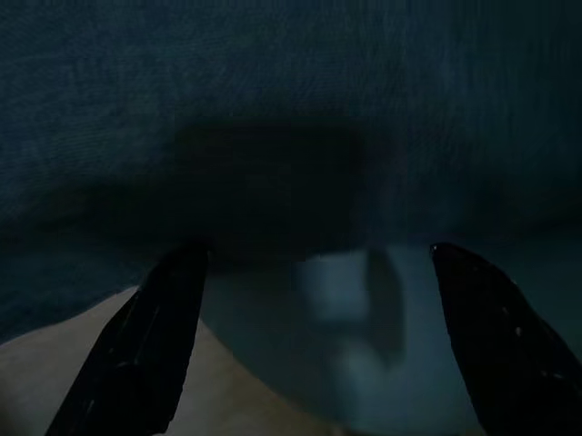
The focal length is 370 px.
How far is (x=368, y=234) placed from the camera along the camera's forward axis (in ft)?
0.38

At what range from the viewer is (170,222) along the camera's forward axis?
0.10m

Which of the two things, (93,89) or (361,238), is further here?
(361,238)

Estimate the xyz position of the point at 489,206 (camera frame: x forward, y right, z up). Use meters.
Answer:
(0.103, 0.055, 0.003)

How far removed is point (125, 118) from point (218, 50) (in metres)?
0.03

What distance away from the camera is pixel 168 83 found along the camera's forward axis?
0.258 ft

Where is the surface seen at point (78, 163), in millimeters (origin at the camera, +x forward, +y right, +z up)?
(83, -49, 12)

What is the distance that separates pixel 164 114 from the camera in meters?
0.08

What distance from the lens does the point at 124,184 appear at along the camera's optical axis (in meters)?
0.09

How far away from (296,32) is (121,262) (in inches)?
3.12

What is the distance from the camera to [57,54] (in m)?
0.08

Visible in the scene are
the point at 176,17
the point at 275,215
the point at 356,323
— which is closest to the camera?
the point at 176,17

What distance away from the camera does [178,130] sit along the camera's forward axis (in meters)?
0.08

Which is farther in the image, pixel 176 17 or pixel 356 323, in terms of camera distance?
pixel 356 323

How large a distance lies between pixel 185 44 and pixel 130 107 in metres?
0.02

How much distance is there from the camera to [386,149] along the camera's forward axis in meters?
0.09

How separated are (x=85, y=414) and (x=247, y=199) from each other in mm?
57

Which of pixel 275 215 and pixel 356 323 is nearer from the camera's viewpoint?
pixel 275 215

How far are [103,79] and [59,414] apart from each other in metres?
0.07

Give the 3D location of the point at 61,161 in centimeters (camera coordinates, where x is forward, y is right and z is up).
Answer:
(8.2, -5.2, 1.2)

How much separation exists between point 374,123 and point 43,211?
8.2 cm

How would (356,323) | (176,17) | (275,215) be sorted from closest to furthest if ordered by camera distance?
(176,17) < (275,215) < (356,323)

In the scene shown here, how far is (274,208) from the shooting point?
10.0 centimetres
